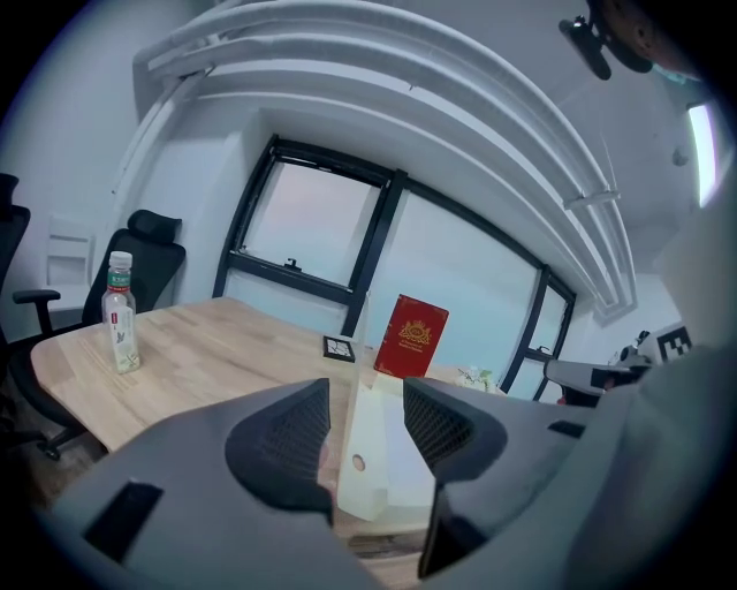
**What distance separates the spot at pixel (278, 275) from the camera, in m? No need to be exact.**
That's 1.01 metres.

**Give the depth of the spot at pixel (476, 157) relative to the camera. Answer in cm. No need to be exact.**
Maybe 80 centimetres.

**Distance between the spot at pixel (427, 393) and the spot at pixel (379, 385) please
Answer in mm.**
My estimate is 391 millimetres.

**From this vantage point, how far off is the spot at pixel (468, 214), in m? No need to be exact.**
Roughly 1.14 metres from the viewpoint.

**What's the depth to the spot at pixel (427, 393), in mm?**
The spot at pixel (427, 393) sits about 89 millimetres away.

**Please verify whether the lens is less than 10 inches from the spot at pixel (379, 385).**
no

